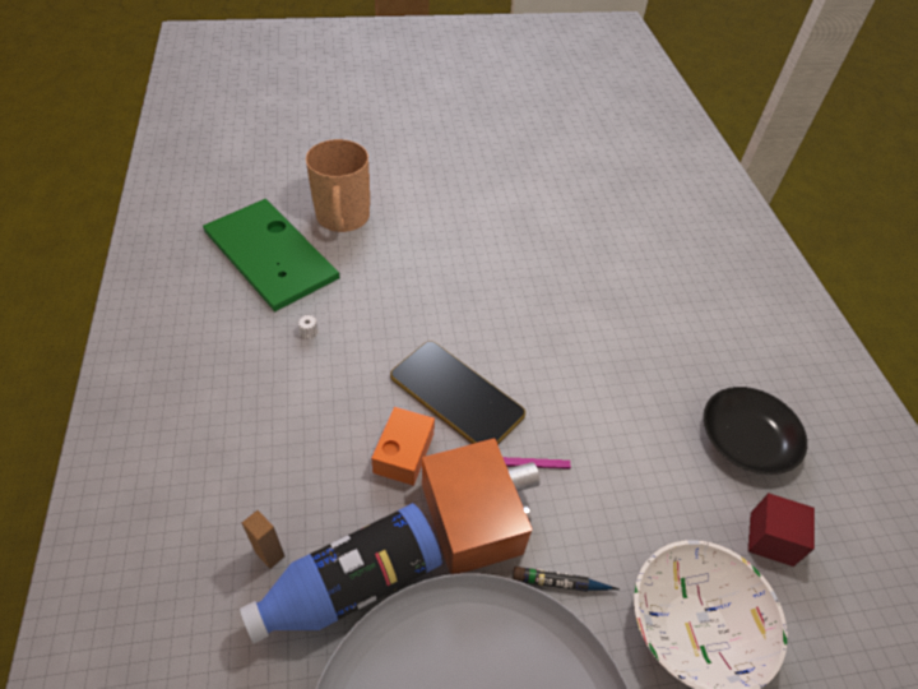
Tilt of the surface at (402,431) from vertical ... 90 deg
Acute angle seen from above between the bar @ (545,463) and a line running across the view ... 1 deg
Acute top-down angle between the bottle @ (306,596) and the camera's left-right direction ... 30 deg
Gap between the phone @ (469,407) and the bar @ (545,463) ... 10 mm
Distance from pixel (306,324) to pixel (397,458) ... 210 mm
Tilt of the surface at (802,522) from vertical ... 90 deg
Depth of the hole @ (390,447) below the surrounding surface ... 6 mm
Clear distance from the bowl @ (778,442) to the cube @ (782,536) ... 33 mm
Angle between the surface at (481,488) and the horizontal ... 0 deg
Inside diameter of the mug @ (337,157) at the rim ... 76 mm
